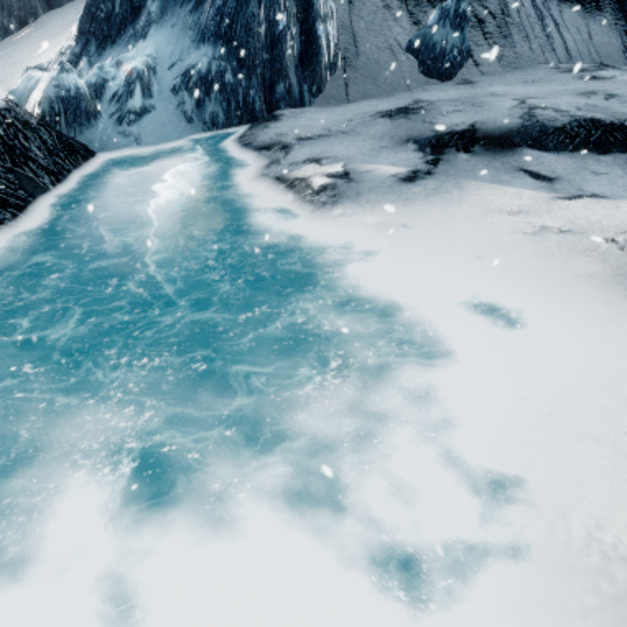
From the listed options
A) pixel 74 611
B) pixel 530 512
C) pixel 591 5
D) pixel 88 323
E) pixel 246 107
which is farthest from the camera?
pixel 591 5

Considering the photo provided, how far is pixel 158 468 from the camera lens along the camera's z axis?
11.6 ft

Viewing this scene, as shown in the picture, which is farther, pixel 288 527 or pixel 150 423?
pixel 150 423

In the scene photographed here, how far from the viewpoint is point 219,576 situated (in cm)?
292

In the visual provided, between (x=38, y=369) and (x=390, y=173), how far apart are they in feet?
17.8

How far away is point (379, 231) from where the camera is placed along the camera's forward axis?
6.31 meters

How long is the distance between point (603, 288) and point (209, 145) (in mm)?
8130

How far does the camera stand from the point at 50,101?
942 centimetres

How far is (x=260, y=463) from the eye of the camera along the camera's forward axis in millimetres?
3596

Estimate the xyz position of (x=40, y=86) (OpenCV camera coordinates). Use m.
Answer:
(-5.63, -4.68, 9.89)

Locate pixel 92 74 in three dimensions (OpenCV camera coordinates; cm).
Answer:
(-481, -520, 1059)

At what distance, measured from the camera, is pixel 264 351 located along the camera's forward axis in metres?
4.67

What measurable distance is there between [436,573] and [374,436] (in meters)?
0.99

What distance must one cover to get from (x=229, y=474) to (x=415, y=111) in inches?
328

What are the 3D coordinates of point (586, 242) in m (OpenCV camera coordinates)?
(2.77, -0.76, 5.78)

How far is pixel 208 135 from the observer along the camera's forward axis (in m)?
11.0

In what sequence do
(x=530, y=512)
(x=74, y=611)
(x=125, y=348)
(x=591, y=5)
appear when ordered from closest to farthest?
(x=74, y=611) → (x=530, y=512) → (x=125, y=348) → (x=591, y=5)

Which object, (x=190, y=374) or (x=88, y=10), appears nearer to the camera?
(x=190, y=374)

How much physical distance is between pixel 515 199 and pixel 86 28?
11.6 m

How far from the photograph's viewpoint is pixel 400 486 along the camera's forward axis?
3395mm

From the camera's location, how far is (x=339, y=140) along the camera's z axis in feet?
30.0

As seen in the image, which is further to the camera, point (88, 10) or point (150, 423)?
point (88, 10)

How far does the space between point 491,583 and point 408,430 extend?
3.54ft
